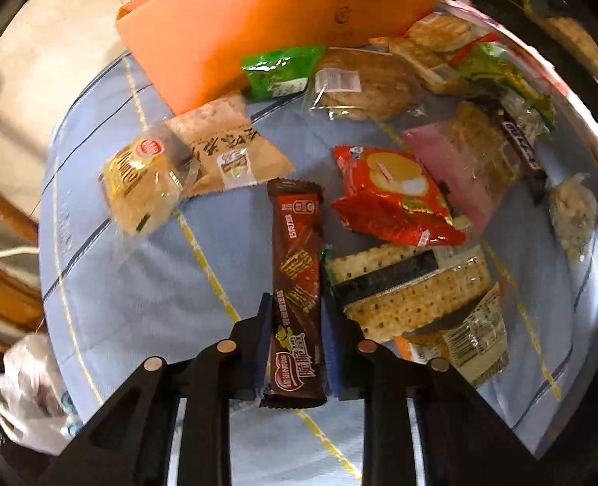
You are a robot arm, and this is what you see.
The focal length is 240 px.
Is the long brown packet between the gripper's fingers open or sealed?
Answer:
Sealed
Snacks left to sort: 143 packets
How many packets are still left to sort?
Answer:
143 packets
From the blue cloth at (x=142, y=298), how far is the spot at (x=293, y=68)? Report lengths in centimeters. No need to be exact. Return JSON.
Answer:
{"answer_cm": 20}
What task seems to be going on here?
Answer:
Picking up a packaged snack
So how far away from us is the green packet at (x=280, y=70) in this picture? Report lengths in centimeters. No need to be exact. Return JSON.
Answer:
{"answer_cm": 15}
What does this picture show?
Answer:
A black gripper reaches over a table with a blue cloth, where many packaged snacks are spread out near an orange object.
